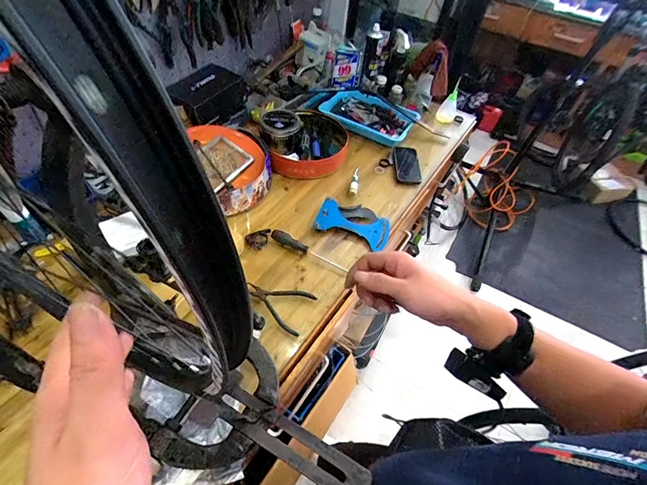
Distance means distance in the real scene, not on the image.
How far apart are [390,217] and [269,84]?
25.20 inches

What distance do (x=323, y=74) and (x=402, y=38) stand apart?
0.302 meters

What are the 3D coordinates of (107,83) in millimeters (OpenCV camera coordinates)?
(-566, -418, 896)

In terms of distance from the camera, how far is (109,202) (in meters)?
0.811

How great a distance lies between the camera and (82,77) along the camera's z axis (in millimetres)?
875

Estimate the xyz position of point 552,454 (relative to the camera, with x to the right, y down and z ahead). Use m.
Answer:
(0.151, 0.140, 0.225)

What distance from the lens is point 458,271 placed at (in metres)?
1.976

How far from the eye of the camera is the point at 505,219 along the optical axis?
2179mm

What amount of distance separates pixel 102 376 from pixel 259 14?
4.227ft

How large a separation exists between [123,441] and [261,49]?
4.272 ft

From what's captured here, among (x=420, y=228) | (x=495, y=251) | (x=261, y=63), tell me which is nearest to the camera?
(x=261, y=63)

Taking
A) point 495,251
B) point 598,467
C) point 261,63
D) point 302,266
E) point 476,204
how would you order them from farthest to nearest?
point 476,204 → point 495,251 → point 261,63 → point 302,266 → point 598,467

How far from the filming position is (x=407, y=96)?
1.434 metres

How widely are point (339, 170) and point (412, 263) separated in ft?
2.246

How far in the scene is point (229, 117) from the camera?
1.110 meters

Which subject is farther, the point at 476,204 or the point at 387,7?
the point at 476,204

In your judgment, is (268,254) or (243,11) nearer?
(268,254)

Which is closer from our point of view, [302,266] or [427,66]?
[302,266]

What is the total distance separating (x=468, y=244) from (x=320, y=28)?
1421 millimetres

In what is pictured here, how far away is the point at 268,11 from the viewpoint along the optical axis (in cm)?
116.2

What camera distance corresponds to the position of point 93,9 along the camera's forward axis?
0.792m

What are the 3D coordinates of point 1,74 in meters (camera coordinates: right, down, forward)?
(-0.642, -0.336, 0.682)

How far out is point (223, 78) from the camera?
3.542 ft
